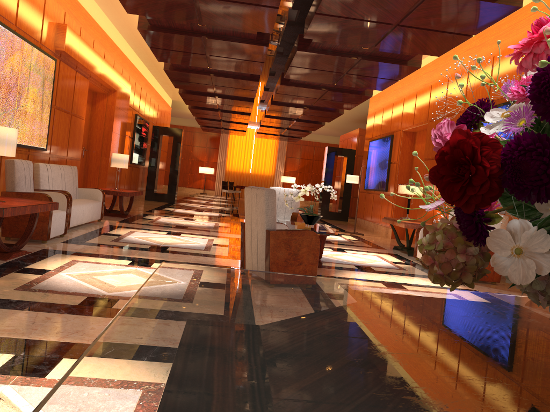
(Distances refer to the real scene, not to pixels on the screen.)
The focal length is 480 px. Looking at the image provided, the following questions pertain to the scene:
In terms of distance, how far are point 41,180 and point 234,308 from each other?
663 centimetres

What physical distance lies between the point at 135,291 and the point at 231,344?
3412 mm

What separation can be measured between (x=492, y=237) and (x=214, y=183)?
88.9ft

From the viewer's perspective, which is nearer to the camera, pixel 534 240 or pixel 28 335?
pixel 534 240

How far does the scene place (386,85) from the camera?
9.73 m

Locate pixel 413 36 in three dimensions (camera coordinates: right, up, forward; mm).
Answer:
(1938, 2108, 6669)

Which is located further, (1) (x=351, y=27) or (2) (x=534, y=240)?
(1) (x=351, y=27)

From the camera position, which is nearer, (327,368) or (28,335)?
(327,368)

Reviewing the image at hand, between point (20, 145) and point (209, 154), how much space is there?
2091 cm

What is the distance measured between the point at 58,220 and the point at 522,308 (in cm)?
572

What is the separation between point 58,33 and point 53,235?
11.5 ft

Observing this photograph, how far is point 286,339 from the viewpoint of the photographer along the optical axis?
32.6 inches

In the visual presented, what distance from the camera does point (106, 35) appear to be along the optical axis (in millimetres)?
10190

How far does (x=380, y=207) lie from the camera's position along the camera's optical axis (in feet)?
40.9

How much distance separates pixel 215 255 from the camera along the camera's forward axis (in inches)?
245

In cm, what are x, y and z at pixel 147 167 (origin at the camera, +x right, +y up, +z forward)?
(-444, 68, 1665)

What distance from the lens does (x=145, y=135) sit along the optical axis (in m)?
15.3

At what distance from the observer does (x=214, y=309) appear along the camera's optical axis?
0.96 m

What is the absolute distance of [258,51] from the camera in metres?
8.29

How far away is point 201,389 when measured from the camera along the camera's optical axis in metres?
0.60

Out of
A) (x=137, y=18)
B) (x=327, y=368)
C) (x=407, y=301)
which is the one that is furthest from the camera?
(x=137, y=18)

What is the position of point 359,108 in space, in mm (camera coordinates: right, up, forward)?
(3171, 2941, 17842)

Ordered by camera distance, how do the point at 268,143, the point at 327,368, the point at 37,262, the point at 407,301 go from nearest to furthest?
the point at 327,368
the point at 407,301
the point at 37,262
the point at 268,143
